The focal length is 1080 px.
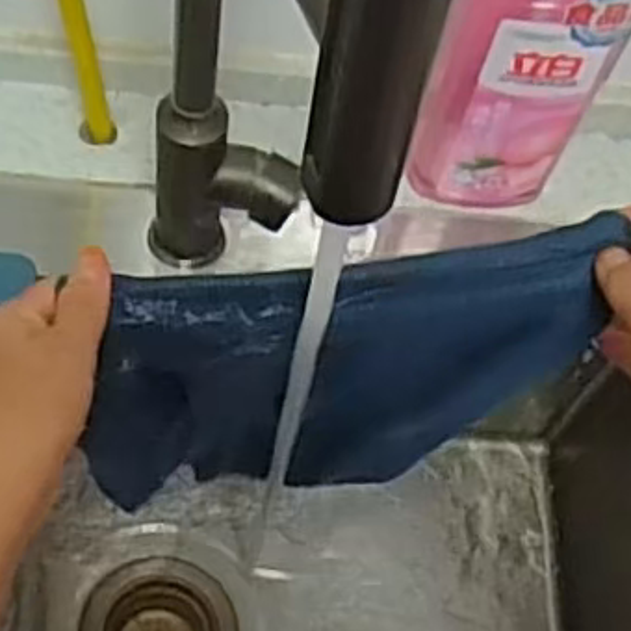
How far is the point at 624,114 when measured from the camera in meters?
0.790

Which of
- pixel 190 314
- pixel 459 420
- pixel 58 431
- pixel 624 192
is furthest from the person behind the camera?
pixel 624 192

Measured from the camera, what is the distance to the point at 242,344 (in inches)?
19.84

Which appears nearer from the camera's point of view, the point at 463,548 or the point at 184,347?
the point at 184,347

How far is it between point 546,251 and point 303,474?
0.707ft

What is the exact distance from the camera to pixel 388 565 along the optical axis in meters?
0.808

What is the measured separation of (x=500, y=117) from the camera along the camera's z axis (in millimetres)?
657

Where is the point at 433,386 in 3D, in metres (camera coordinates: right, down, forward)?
(0.061, 0.037, 0.568)

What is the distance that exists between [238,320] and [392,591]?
378 mm

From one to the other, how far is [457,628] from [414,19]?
1.913 feet

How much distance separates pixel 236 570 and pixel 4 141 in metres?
0.346

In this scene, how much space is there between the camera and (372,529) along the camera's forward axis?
81.8 centimetres

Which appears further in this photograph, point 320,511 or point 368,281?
point 320,511

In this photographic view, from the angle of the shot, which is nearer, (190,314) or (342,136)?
(342,136)

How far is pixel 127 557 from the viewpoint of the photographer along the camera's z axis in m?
0.782

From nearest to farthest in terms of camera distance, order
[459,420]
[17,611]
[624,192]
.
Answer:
[459,420] → [624,192] → [17,611]

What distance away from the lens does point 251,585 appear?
2.574 ft

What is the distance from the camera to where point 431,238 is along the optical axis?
0.889m

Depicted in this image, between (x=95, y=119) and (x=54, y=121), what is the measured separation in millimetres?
36

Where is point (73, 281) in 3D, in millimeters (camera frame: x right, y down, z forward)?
(-105, -15, 465)

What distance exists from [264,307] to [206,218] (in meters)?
0.180

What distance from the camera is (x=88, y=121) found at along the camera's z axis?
72.2 centimetres

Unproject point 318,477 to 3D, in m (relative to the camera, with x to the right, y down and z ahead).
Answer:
(0.001, 0.094, 0.627)
